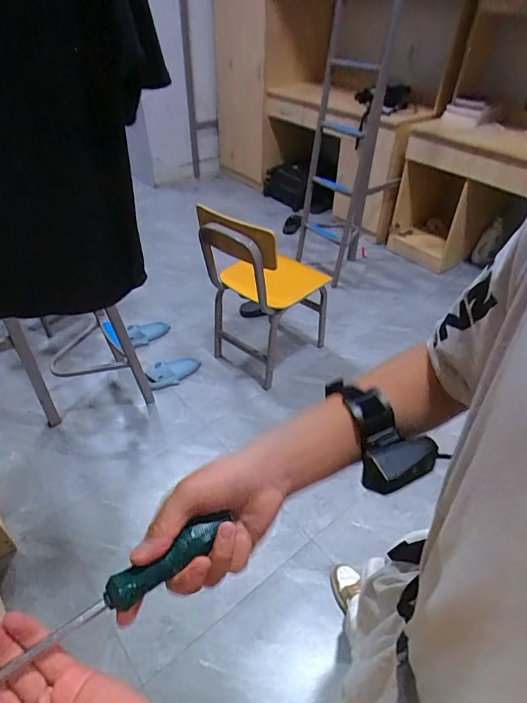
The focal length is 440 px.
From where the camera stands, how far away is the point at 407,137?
2300mm

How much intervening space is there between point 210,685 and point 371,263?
205.7cm

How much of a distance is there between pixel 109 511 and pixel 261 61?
2.37 meters

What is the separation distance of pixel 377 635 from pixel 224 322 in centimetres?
175.9

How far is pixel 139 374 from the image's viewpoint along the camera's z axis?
1767mm

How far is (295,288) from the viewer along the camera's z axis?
5.249ft

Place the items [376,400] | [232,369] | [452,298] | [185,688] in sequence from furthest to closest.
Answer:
1. [452,298]
2. [232,369]
3. [185,688]
4. [376,400]

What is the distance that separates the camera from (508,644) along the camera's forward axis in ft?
0.76

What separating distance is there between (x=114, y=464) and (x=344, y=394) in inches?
53.37

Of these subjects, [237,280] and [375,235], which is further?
[375,235]

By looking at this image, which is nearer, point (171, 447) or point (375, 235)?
point (171, 447)

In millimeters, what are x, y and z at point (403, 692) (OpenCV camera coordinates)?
(128, 313, 401)

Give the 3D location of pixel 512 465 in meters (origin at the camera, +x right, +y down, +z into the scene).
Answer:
(0.137, 0.063, 0.241)

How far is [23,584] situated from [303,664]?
0.82m

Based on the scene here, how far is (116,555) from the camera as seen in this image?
1.37m

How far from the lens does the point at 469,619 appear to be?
0.28 m

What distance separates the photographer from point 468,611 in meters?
0.28

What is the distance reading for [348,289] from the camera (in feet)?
7.62

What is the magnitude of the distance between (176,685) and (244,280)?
4.075ft

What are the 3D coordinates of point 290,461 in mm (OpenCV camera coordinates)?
(22, 91, 362)

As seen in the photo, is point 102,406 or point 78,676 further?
point 102,406

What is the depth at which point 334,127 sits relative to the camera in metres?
2.28

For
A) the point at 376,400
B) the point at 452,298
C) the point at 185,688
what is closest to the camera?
the point at 376,400
